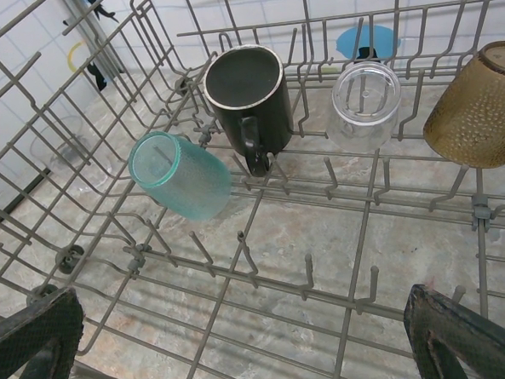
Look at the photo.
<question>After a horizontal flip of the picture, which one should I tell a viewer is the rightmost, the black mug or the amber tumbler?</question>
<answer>the black mug</answer>
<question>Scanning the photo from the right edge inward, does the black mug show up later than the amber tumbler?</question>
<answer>yes</answer>
